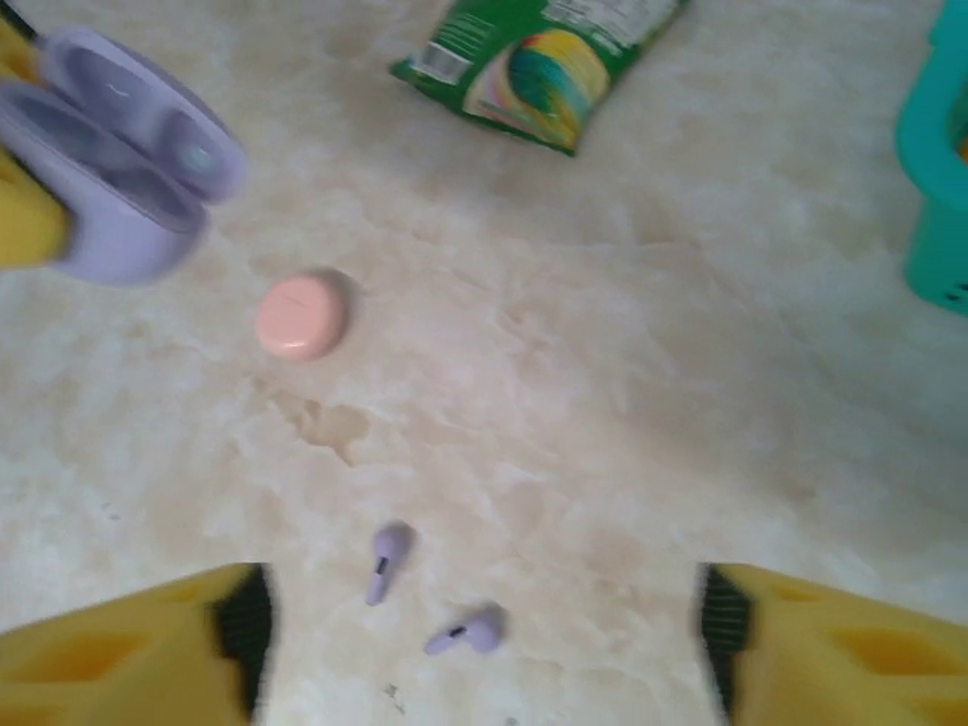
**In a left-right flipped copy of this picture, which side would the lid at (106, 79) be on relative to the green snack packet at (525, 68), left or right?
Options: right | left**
right

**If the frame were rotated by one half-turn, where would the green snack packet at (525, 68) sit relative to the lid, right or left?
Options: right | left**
left

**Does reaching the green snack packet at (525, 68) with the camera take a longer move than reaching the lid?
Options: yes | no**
yes

